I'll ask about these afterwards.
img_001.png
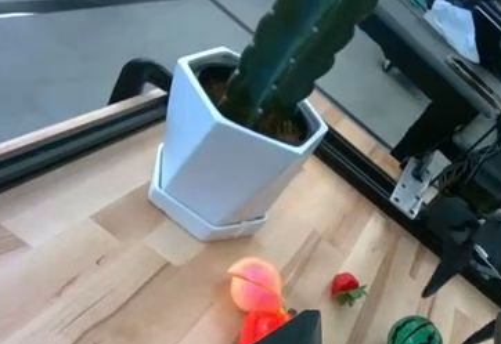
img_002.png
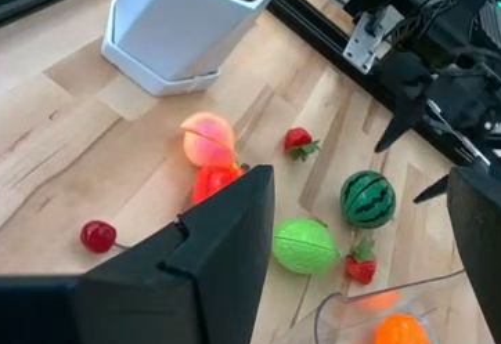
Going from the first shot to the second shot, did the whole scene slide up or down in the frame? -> up
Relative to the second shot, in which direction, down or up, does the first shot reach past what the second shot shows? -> up
